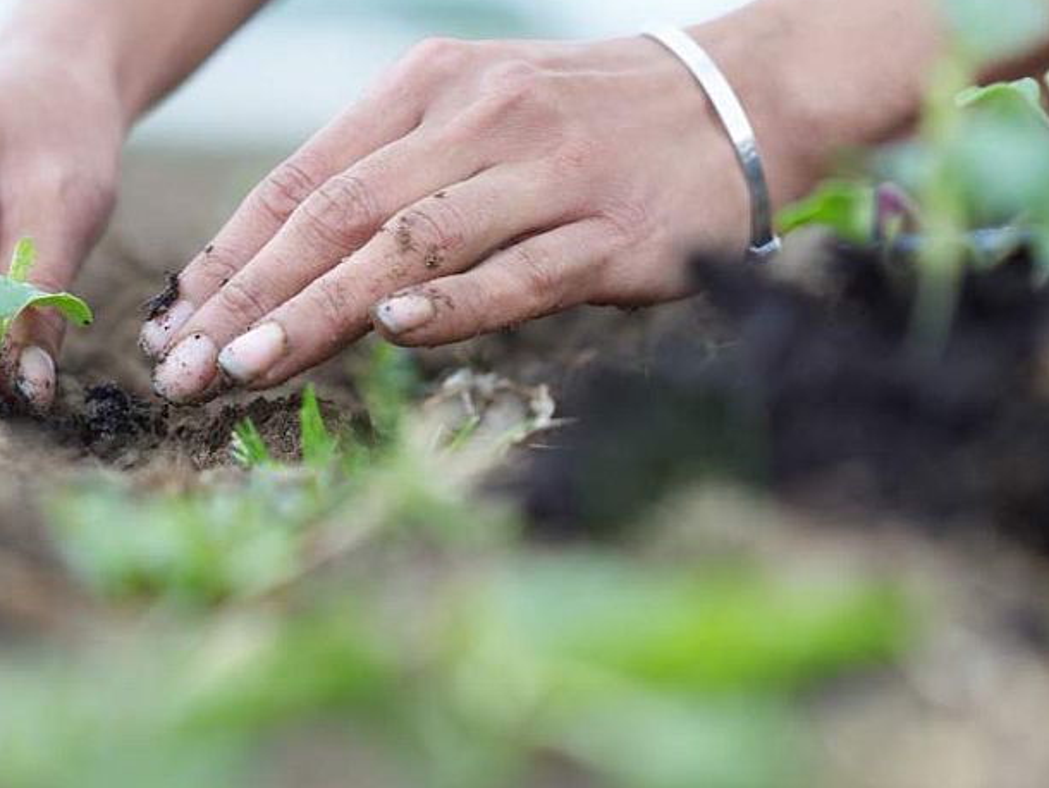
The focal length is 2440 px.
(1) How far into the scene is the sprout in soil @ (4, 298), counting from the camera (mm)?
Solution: 565 millimetres
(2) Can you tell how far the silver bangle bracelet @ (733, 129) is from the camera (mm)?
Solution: 618 millimetres
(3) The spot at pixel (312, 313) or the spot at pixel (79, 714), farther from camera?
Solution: the spot at pixel (312, 313)
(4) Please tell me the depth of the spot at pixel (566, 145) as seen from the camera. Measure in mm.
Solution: 605 millimetres
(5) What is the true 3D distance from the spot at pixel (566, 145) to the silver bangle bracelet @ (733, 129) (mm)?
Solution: 46 millimetres
